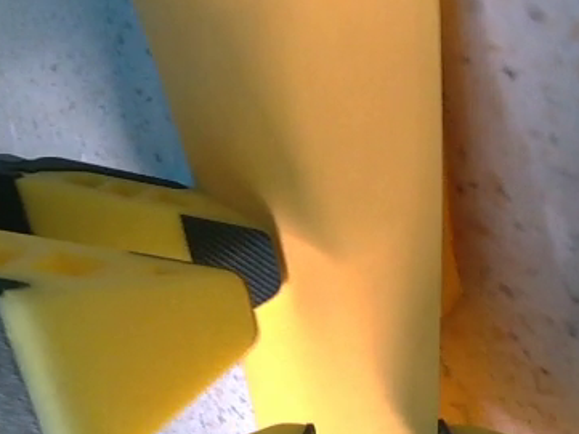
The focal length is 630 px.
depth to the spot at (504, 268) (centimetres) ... 8.8
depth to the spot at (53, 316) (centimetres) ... 9.3
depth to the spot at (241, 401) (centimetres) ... 19.5
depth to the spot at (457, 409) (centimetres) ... 10.7
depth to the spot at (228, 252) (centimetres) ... 14.3
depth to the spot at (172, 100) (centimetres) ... 16.6
